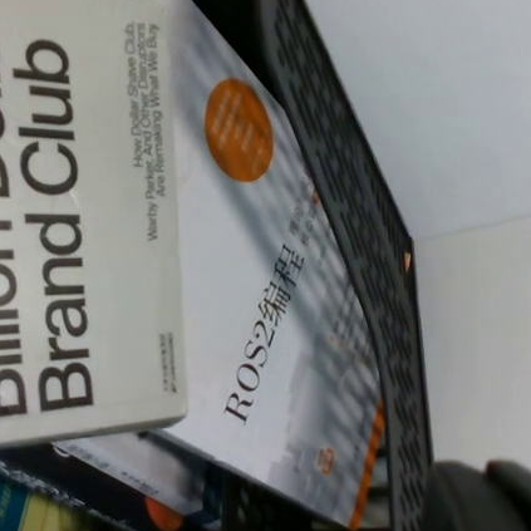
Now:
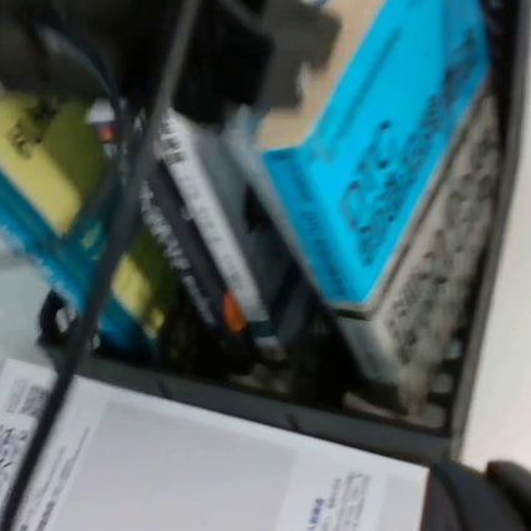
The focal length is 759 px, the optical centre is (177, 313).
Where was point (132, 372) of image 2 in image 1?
out of view
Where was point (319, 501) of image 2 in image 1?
out of view
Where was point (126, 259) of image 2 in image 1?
[34, 498]
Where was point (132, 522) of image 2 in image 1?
out of view
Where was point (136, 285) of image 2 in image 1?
[56, 519]
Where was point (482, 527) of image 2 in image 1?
on the gripper
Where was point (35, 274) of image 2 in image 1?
out of view
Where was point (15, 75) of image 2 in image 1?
moved
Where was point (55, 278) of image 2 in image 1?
out of view
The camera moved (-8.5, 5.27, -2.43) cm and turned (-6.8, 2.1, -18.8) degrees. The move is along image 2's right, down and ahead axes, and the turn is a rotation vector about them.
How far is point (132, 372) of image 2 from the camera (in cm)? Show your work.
Same point in image 1: out of view, so can't triangulate
Depth ≈ 45.4 cm
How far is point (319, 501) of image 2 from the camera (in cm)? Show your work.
Same point in image 1: out of view, so can't triangulate
Depth ≈ 41.9 cm
